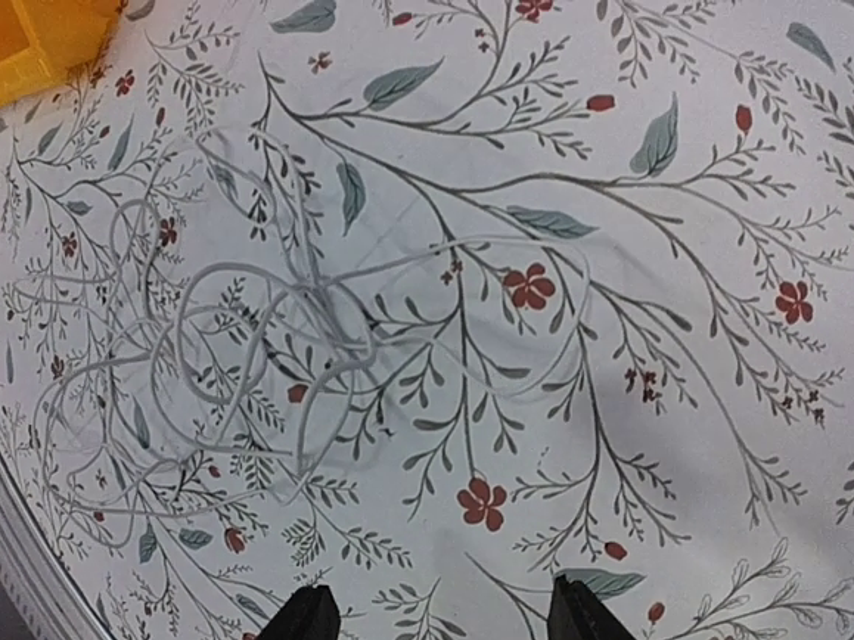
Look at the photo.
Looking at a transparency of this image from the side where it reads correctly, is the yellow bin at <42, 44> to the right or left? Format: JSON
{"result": "left"}

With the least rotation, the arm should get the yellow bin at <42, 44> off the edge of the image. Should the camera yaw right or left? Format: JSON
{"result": "right"}

